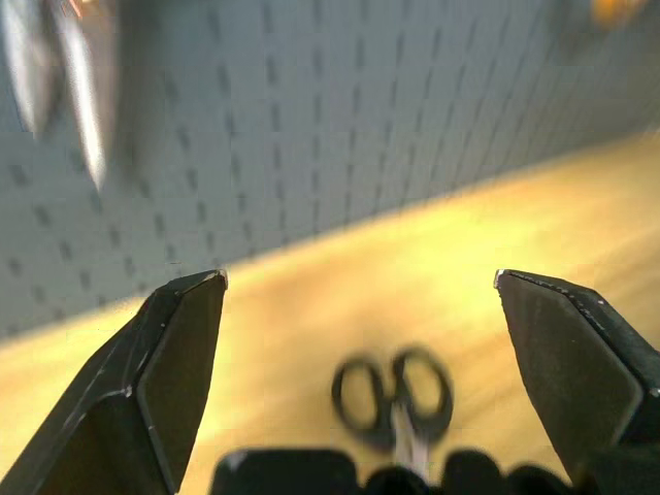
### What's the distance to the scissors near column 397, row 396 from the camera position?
The scissors near column 397, row 396 has a depth from the camera of 22.4 centimetres.

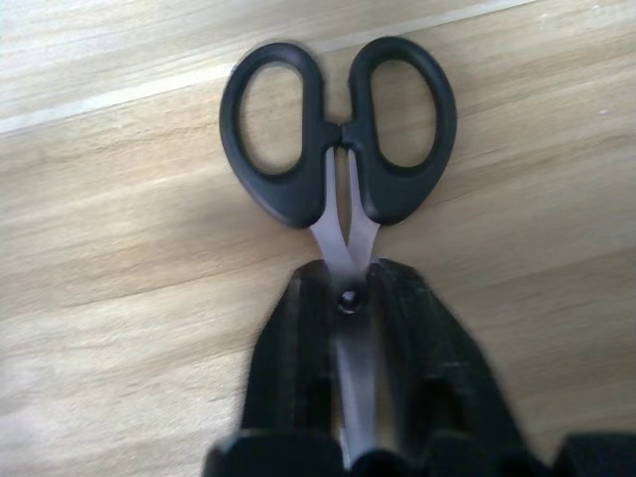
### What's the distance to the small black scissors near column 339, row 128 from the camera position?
The small black scissors near column 339, row 128 has a depth from the camera of 11.0 centimetres.

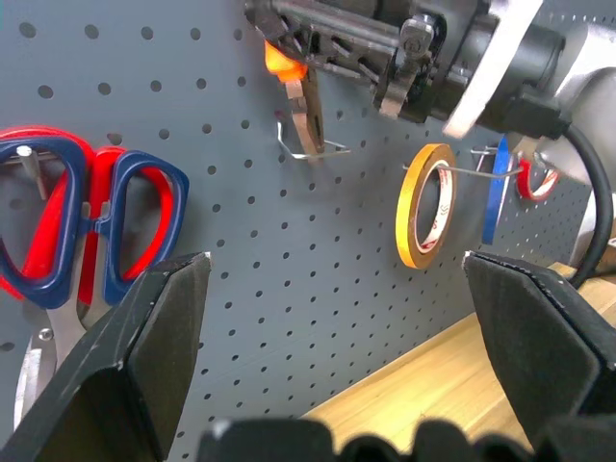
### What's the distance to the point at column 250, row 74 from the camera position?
The point at column 250, row 74 has a depth from the camera of 22.6 centimetres.

